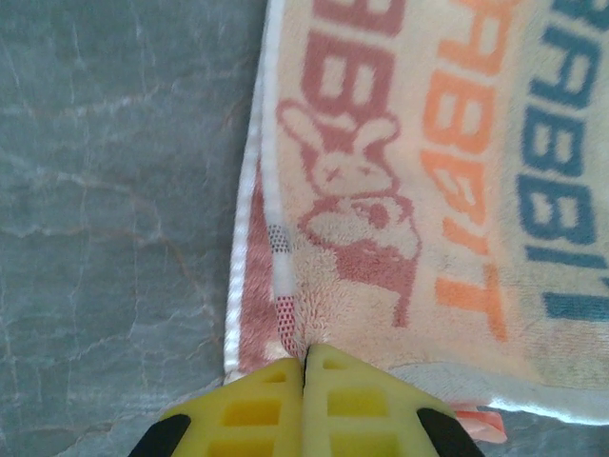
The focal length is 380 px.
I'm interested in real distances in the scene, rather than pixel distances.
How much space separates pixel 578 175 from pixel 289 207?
162 millimetres

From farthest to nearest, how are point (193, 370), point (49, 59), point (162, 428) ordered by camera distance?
point (193, 370), point (49, 59), point (162, 428)

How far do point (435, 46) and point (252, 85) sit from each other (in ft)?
0.287

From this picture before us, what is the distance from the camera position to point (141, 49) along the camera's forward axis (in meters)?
0.142

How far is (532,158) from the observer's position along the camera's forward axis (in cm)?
19.3

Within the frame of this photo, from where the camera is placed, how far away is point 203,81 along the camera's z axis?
15.0cm

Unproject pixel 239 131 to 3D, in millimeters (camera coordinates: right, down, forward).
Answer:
(-25, -41, 157)

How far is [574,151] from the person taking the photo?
201 mm

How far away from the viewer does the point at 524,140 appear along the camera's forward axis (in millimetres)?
192

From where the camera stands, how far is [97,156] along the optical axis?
0.461 feet

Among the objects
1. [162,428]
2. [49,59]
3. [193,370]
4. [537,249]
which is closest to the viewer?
[162,428]

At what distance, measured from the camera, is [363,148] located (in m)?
0.161

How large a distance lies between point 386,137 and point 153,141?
98 mm

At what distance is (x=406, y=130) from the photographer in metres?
0.169

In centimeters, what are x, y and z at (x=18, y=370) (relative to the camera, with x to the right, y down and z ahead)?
(-10.6, 5.3, 13.9)

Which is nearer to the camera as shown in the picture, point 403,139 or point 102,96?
point 102,96

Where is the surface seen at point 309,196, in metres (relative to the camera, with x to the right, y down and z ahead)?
(0.004, -0.013, 0.154)

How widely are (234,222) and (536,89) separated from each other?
17.0 cm

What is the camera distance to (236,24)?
0.152m

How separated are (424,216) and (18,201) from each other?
0.161m

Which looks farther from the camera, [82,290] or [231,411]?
[82,290]

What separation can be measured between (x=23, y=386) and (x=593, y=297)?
0.826 feet

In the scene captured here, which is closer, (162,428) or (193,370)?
(162,428)
